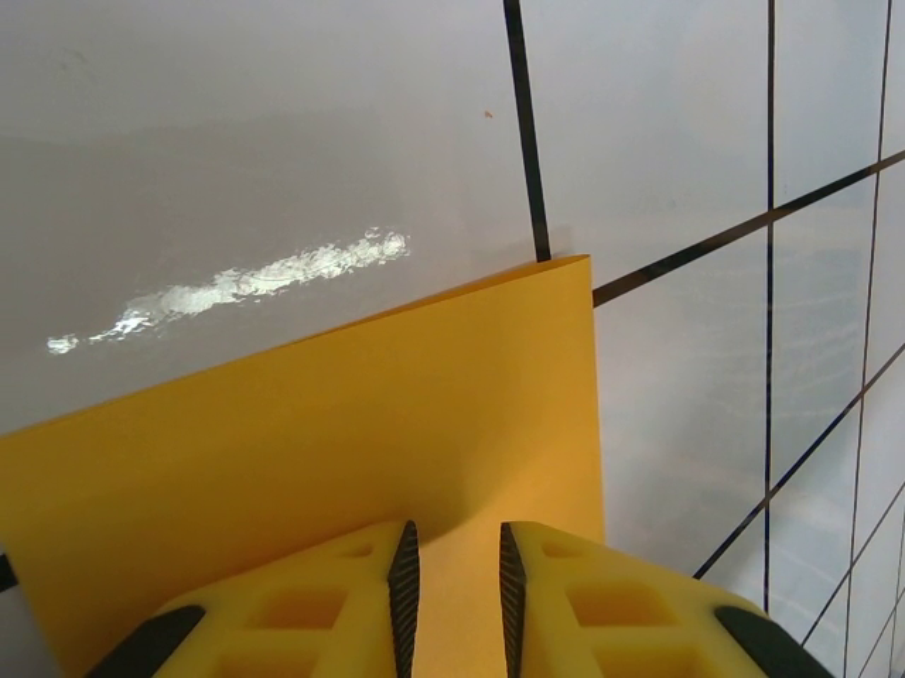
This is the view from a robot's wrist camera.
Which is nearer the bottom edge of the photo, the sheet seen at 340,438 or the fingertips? The fingertips
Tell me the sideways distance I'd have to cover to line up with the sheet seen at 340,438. Left by 0.018 m
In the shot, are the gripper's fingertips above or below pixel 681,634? Above
